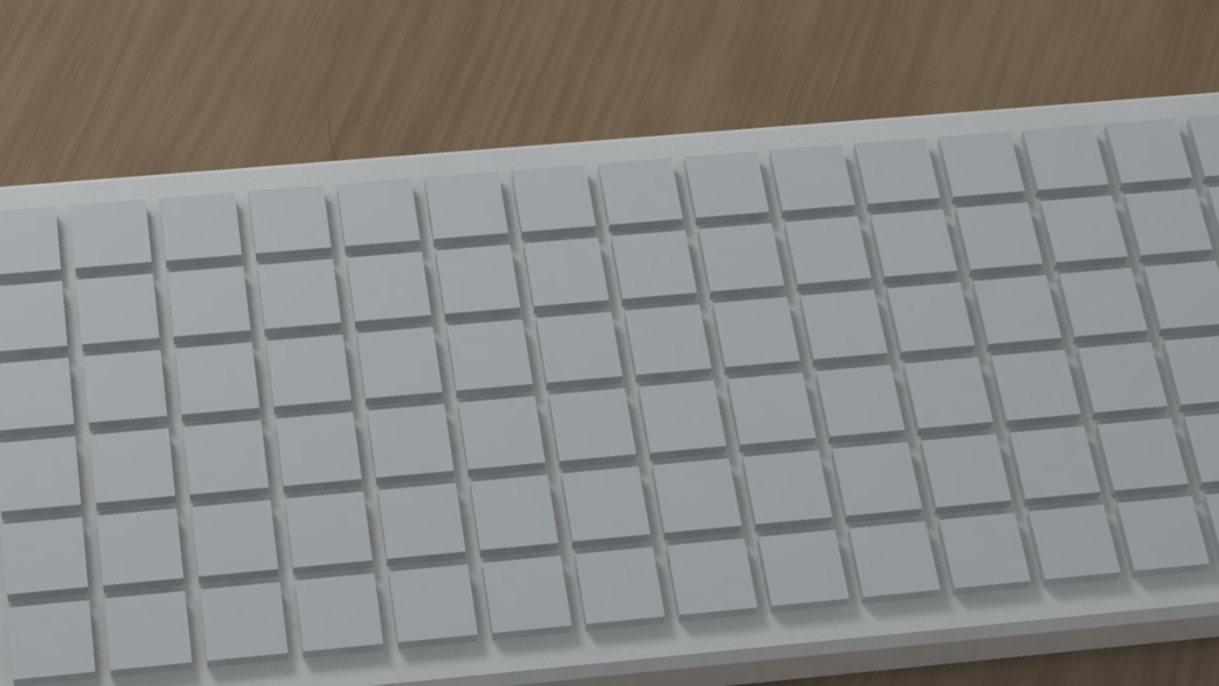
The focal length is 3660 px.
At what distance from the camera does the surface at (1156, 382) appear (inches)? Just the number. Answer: 30.5
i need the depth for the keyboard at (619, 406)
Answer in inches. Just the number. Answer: 30.0
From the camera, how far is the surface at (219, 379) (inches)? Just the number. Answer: 29.8
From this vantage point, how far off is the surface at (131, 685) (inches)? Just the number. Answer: 28.5
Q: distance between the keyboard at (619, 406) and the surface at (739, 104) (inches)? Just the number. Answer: 3.8
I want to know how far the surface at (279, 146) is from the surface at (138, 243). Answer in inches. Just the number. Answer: 2.0
